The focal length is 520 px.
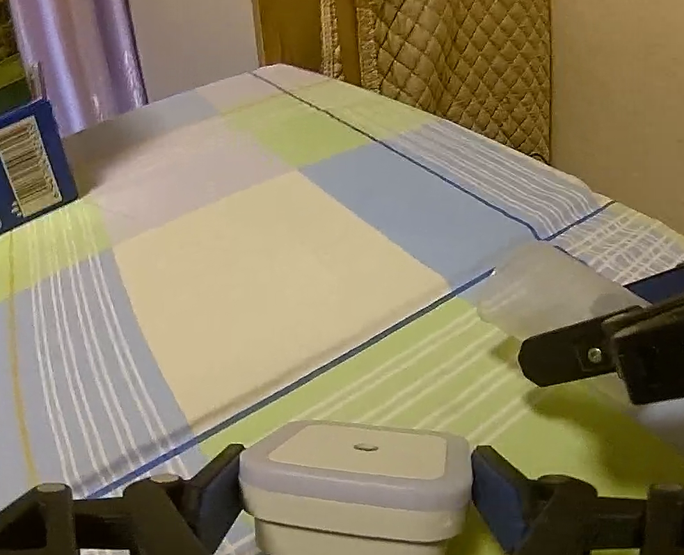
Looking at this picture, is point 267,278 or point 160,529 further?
point 267,278

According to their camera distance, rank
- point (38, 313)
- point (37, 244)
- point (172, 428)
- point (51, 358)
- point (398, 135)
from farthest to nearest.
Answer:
1. point (398, 135)
2. point (37, 244)
3. point (38, 313)
4. point (51, 358)
5. point (172, 428)

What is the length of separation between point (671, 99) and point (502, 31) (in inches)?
11.28

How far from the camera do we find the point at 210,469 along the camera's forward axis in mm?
120

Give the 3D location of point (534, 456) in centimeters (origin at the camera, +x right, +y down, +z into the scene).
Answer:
(7.5, 6.9, 18.3)

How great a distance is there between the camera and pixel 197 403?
217 mm

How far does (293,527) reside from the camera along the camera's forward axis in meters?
0.120

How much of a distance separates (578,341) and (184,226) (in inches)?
10.25

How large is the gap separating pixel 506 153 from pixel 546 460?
273mm

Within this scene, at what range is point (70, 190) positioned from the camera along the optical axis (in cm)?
37.7

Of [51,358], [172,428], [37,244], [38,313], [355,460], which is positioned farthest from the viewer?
[37,244]

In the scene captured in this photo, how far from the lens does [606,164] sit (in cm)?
81.2

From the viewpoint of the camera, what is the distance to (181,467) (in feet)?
0.627

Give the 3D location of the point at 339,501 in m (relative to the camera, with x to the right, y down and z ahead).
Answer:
(-0.001, 0.052, 0.114)

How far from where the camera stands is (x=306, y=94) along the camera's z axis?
0.528 m

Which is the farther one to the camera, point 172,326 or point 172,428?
point 172,326

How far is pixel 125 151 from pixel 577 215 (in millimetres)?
392

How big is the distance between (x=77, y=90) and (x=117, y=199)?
1051 millimetres

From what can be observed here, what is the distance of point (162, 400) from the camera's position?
218 mm

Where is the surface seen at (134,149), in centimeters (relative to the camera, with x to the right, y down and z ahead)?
(-19.5, -12.3, 45.3)

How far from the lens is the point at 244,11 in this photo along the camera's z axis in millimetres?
611

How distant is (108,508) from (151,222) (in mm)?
282

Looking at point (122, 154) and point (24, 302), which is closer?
point (24, 302)
